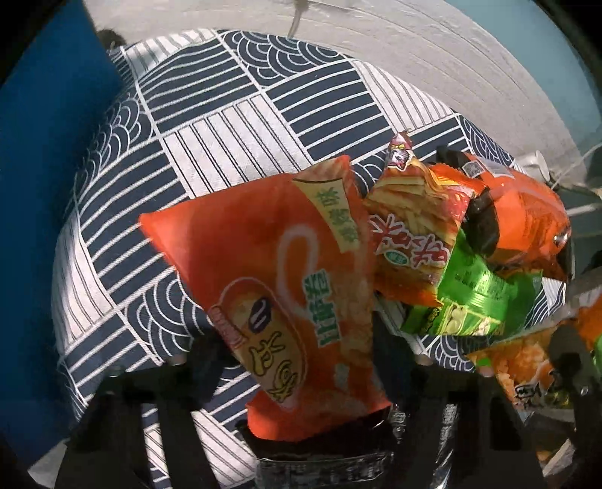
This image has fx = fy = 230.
Let me know the depth of pixel (174, 351). In cm, please. Just the number. -> 10.9
Where in the image do you see an orange snack bag, and how far from the camera (in cm)? -> (278, 297), 9.3 cm
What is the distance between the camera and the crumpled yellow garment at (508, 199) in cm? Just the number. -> Not in view.
Can the camera see the green packet right now? True or false? -> True.
